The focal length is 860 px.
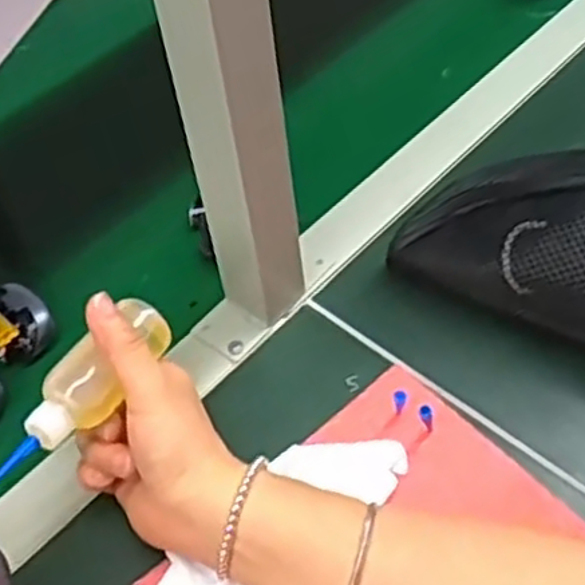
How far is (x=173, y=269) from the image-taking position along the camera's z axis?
574mm

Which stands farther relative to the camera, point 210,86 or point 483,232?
point 483,232

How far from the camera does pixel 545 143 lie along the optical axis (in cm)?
64.5

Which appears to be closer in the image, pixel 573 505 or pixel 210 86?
pixel 210 86

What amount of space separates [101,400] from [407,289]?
0.207 meters

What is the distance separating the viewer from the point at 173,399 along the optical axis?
421 millimetres

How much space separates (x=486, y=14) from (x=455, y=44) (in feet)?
0.159

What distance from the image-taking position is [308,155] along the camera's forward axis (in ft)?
3.222

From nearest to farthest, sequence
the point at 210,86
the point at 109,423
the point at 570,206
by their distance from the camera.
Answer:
the point at 210,86
the point at 109,423
the point at 570,206

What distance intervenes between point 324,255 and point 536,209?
141 mm

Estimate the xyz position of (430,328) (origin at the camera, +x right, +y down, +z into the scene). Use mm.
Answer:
(83, 22, 519)

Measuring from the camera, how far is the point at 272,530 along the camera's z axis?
1.304 ft

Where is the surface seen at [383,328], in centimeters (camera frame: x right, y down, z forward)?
(5.6, 2.2, 52.8)

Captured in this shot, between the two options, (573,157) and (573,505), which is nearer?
(573,505)

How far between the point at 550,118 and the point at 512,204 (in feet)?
0.579

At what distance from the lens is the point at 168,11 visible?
1.236 feet

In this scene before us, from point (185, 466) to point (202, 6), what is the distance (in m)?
0.207

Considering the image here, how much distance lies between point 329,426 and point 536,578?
0.156 m

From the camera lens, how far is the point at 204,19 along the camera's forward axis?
363 mm

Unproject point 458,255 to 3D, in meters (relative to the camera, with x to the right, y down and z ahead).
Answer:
(0.100, -0.023, 0.518)

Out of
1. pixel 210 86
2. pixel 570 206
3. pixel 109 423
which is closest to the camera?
pixel 210 86

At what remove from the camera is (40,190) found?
86.1 cm

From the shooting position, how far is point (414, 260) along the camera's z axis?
0.530 meters
